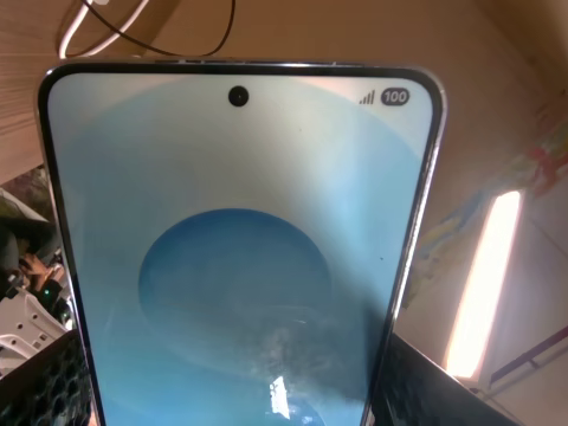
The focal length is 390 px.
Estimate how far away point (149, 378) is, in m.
0.09
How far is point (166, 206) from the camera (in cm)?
7.7
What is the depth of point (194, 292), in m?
0.08
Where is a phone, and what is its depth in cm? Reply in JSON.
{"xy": [240, 169], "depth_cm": 7.4}
